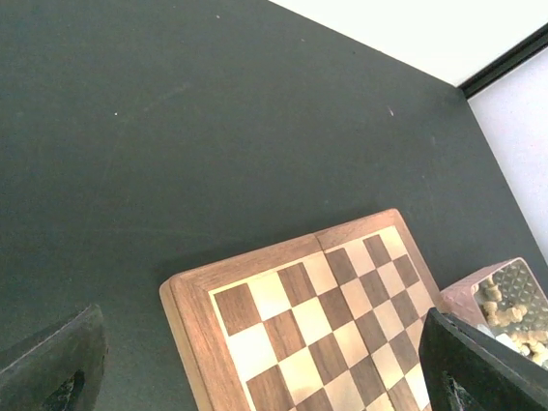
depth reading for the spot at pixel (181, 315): 24.7 cm
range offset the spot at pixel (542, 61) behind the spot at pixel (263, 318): 47.8 cm
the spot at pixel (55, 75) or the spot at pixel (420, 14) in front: the spot at pixel (55, 75)
